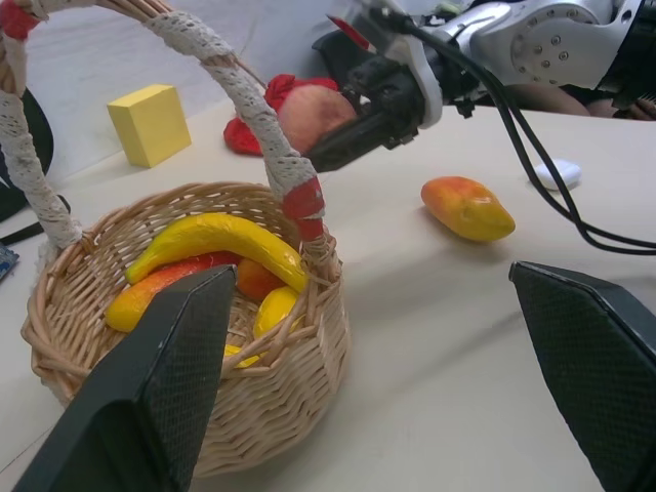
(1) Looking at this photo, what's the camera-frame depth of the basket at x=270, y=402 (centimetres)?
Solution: Approx. 21.0 centimetres.
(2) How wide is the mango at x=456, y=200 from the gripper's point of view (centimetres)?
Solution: Approx. 5.6 centimetres.
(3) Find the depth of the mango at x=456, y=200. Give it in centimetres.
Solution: Approx. 40.7 centimetres.
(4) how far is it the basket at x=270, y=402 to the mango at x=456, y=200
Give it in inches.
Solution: Approx. 11.2 inches.
